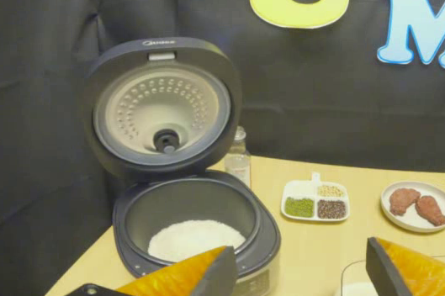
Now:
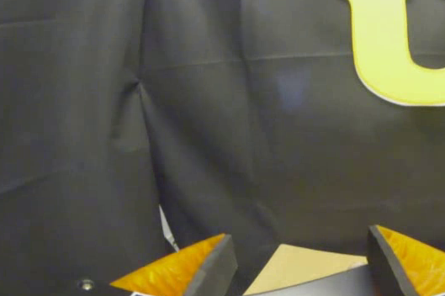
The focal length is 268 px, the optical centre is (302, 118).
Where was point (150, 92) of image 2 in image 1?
[104, 21]
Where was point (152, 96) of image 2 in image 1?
[105, 23]
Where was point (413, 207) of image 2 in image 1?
[290, 107]
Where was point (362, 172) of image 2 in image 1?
[249, 77]
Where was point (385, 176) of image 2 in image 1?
[267, 80]
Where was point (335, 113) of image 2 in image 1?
[232, 33]
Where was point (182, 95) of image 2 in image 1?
[129, 24]
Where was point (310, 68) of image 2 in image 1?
[219, 3]
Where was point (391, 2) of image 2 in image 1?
out of view
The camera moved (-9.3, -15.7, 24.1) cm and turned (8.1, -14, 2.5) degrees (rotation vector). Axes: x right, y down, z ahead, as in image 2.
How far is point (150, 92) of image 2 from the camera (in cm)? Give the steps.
Match in image 1: (104, 21)
Lens distortion: too large to triangulate
Depth by eye ≈ 64.4 cm
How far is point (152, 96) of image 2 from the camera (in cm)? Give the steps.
Match in image 1: (105, 23)
Lens distortion: too large to triangulate
Depth by eye ≈ 64.4 cm
